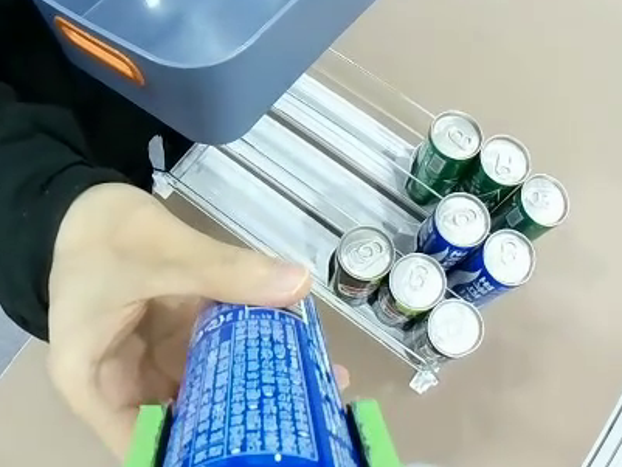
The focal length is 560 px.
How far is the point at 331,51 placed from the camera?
2.301 ft

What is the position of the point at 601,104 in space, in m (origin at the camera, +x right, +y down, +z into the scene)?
(0.414, -0.184, 0.707)

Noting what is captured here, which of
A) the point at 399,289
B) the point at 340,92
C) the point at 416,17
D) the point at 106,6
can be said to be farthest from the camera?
the point at 416,17

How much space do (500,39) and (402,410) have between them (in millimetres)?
514

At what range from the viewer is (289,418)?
0.11 metres

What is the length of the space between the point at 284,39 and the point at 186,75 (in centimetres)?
7.1

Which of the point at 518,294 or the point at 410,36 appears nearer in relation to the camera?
the point at 518,294

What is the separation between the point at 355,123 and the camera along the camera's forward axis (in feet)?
2.19

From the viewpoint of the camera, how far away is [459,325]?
47.7 cm

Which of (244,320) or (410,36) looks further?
(410,36)

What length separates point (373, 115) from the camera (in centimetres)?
67.6

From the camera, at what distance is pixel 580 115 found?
2.293ft

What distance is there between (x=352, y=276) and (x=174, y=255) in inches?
12.05

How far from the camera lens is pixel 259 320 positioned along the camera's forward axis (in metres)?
0.17

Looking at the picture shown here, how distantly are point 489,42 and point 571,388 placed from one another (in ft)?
1.53

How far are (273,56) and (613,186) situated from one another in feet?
1.80

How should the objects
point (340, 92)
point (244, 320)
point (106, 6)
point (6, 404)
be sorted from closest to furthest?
point (244, 320), point (106, 6), point (6, 404), point (340, 92)

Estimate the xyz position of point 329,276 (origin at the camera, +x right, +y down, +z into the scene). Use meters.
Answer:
(0.020, 0.045, 0.584)

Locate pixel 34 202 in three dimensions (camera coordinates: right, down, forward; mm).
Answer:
(-131, -16, 242)

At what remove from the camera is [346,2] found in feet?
1.22

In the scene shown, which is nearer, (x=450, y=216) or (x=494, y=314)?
(x=450, y=216)

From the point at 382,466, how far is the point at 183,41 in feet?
1.23

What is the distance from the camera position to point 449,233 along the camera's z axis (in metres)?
0.49
